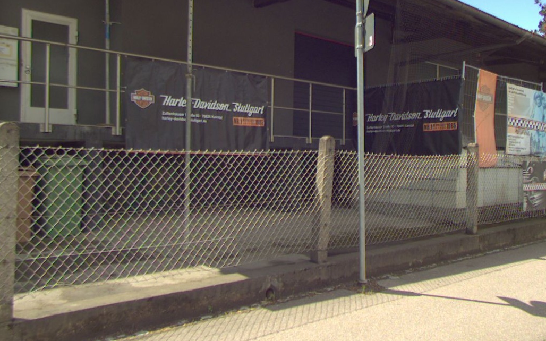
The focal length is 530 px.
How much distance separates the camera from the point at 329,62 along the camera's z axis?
13500 millimetres

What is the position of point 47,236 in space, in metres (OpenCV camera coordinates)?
(-2.98, 0.84, 7.04)

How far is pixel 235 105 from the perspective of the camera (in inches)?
353

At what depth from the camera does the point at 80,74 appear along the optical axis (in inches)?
375

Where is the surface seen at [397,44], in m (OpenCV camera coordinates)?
(3.54, -3.43, 14.83)

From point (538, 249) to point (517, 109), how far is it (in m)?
4.03

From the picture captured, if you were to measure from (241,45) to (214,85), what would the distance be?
110 inches

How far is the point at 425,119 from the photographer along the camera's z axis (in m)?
9.83

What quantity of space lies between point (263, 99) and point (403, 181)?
125 inches

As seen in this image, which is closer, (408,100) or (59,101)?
(408,100)

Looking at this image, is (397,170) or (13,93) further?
(397,170)

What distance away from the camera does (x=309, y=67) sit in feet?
42.4

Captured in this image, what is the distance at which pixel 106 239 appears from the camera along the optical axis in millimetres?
6969

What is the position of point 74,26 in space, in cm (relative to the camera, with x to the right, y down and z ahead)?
(-356, -248, 943)

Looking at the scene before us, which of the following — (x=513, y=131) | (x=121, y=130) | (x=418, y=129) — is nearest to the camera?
(x=121, y=130)

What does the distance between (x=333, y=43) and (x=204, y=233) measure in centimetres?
761

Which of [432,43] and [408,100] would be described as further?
[432,43]

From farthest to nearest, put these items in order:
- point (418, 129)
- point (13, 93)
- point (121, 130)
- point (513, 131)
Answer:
point (513, 131) > point (418, 129) > point (13, 93) > point (121, 130)

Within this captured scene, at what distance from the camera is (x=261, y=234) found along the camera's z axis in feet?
24.9

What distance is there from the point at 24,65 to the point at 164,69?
8.60ft

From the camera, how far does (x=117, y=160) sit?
945 cm

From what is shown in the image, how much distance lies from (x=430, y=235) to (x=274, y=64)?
5678mm

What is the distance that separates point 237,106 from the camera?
29.7 feet
